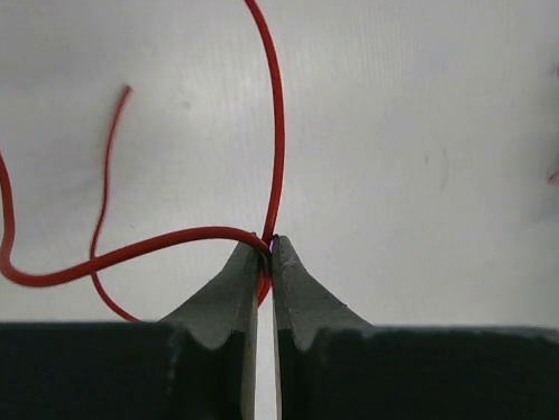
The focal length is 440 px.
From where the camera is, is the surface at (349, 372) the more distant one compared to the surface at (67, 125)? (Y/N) N
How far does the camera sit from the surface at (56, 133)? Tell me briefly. 23.9 centimetres, roughly.
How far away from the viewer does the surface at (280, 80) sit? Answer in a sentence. The depth is 27.1 centimetres.
